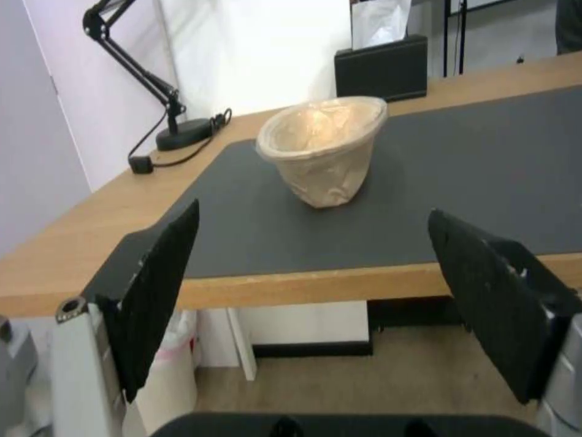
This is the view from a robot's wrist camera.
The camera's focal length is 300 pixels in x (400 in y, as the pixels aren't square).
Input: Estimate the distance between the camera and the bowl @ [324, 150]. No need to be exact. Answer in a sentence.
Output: It's 272 mm away.
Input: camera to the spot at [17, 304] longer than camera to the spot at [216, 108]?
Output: No.
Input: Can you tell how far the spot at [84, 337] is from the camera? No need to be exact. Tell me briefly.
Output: 68 mm or so.
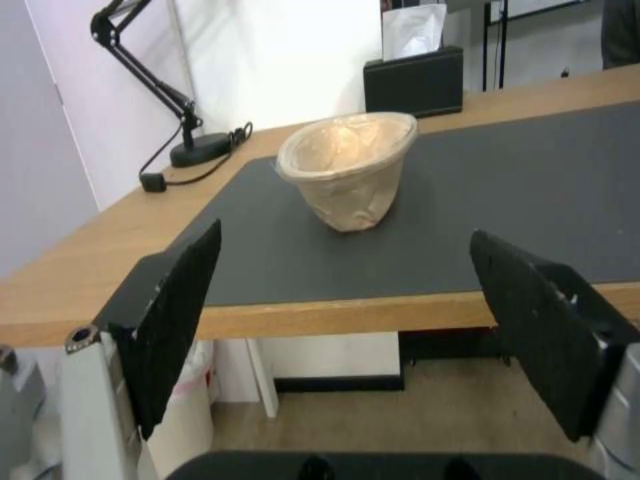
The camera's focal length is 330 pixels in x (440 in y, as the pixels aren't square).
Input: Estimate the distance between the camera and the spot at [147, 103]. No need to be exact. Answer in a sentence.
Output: It's 904 mm away.
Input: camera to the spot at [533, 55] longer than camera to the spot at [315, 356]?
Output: Yes.
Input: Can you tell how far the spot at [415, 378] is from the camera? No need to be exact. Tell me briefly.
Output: 1226 mm or so.
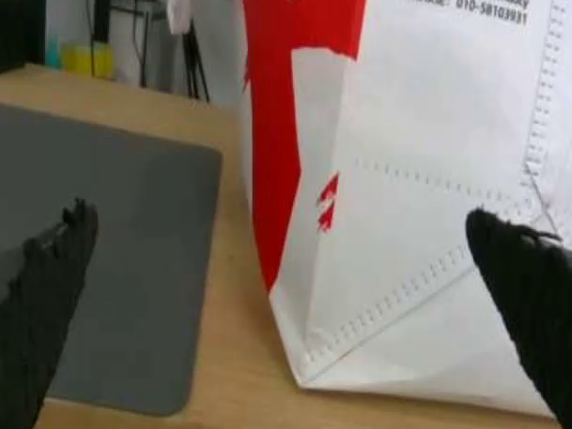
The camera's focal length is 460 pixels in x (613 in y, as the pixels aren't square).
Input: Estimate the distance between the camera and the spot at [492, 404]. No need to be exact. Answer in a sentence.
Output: It's 258 mm away.
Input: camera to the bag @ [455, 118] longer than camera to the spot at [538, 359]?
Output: Yes.
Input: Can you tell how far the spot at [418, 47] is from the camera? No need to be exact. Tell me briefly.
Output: 211 mm or so.
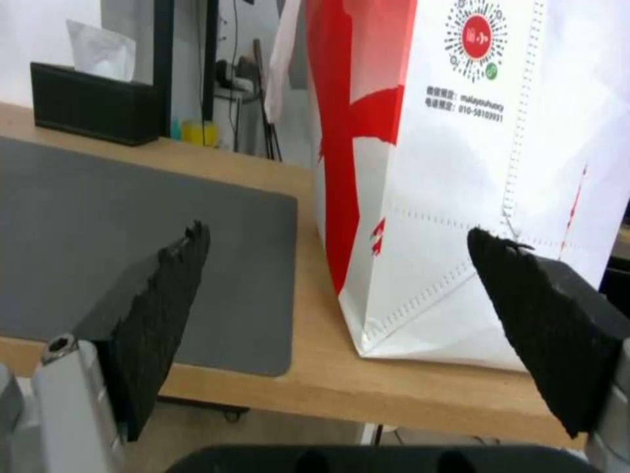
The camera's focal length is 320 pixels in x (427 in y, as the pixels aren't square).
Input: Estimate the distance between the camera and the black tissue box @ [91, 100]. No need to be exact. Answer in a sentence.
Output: It's 647 mm away.
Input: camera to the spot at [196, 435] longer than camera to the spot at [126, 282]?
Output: Yes.
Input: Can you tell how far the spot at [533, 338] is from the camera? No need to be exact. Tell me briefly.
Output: 91 mm or so.
